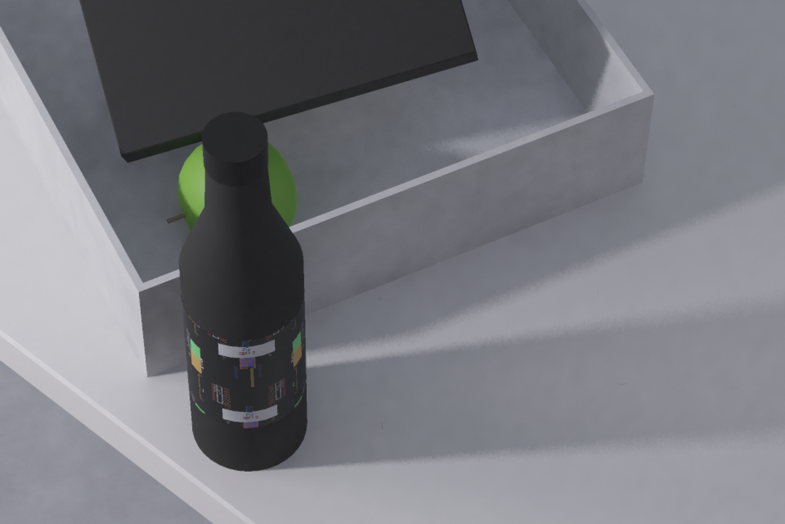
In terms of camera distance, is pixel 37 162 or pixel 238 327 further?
pixel 37 162

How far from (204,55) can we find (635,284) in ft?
0.864

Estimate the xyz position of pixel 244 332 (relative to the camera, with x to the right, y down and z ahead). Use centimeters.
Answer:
(-7.1, 3.4, 132.4)

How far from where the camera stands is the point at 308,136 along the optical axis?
1553mm

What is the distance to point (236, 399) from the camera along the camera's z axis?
1369 millimetres

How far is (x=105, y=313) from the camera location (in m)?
1.480

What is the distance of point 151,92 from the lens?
147.5 centimetres

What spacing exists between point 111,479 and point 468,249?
3.061 feet

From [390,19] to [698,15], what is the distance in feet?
0.762

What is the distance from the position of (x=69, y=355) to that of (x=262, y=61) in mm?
186

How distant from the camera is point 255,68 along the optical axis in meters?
1.472

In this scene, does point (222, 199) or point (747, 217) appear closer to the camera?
point (222, 199)

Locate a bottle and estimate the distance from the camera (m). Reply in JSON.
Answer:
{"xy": [243, 307], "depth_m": 1.309}

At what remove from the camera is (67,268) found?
1498 mm

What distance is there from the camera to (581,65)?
154.8 centimetres

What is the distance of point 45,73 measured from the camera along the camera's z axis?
5.180 ft

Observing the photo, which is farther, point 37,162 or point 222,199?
point 37,162

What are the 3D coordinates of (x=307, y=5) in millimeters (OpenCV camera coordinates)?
(-46, -137, 1475)
